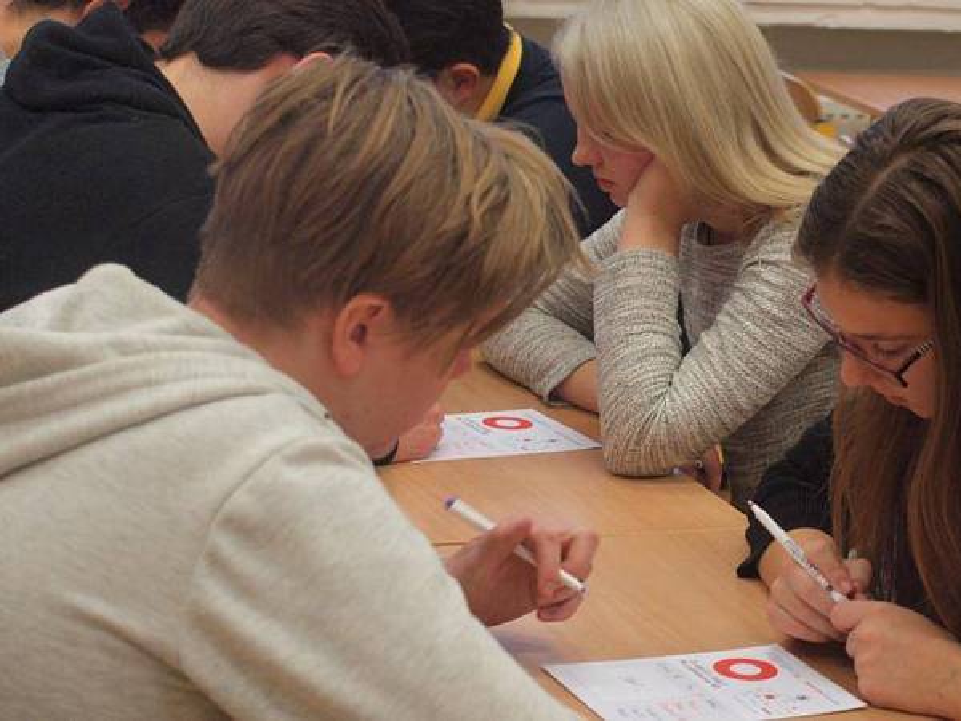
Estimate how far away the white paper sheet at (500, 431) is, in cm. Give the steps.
Opposite edges: (422, 460), (599, 446)
True span ~ 24.7 cm
Apparent span = sqrt((599 - 422)**2 + (460 - 446)**2) = 178 px
Focal length ~ 1790 px
Distance from the camera = focal length * true span / apparent span = 1790 * 24.7 / 178 = 248.4 cm
